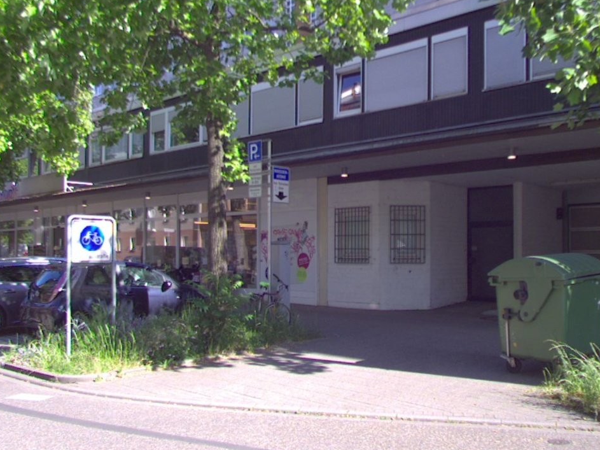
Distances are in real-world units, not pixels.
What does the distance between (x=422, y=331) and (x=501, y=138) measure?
3.83 metres

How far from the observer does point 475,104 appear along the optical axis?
47.4 feet

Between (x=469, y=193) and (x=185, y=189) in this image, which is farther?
(x=185, y=189)

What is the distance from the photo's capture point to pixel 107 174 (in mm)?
25949

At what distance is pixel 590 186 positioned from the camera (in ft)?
54.9

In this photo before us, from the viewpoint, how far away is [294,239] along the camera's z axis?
1842 centimetres

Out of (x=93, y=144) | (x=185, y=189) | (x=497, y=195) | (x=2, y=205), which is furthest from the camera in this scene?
(x=2, y=205)

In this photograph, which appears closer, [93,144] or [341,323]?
[93,144]

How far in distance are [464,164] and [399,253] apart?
118 inches

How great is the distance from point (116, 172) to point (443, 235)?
14.5 meters

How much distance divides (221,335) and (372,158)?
6.07 metres

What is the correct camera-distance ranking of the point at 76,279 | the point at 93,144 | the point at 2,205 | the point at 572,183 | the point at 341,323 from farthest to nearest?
the point at 2,205
the point at 572,183
the point at 341,323
the point at 93,144
the point at 76,279

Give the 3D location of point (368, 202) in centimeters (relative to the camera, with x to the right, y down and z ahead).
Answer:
(181, -56, 1651)

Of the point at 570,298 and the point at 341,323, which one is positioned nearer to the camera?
the point at 570,298

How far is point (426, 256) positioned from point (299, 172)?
388 centimetres

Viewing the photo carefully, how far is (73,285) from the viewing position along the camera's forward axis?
9256 millimetres

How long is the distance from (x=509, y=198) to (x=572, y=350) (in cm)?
994

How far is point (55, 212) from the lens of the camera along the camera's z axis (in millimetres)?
29290

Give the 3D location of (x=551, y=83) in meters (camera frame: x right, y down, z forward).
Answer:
(2.47, -1.35, 6.16)

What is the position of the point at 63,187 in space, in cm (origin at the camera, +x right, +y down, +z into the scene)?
(-880, -136, 2428)

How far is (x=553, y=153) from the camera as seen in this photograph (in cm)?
1303

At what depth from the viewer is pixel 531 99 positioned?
44.3 ft

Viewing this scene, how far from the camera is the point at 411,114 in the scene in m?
15.6
